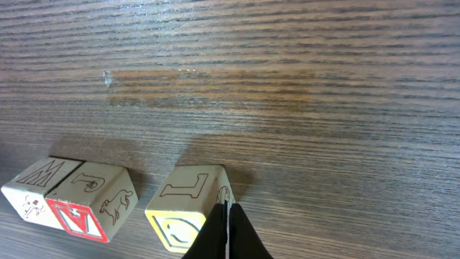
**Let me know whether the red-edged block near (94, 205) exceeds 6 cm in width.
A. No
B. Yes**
A

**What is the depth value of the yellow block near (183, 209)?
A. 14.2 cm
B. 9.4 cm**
B

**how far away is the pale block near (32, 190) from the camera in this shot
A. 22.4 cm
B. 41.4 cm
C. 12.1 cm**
C

